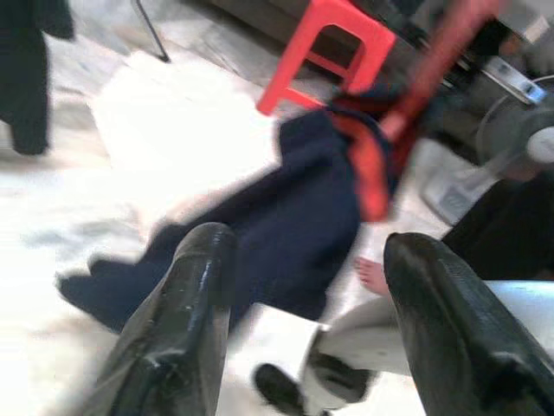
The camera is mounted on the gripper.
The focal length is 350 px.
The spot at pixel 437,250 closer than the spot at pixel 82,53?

Yep

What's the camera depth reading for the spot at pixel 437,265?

0.076 meters.

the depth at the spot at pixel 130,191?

0.907 meters from the camera.

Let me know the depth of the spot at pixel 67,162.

Estimated at 0.892 meters.

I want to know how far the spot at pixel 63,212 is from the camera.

Approximately 0.823 meters.

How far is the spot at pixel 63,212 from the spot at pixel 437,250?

Just about 0.919 meters.

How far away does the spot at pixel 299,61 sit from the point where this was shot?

Maybe 1.099 meters.

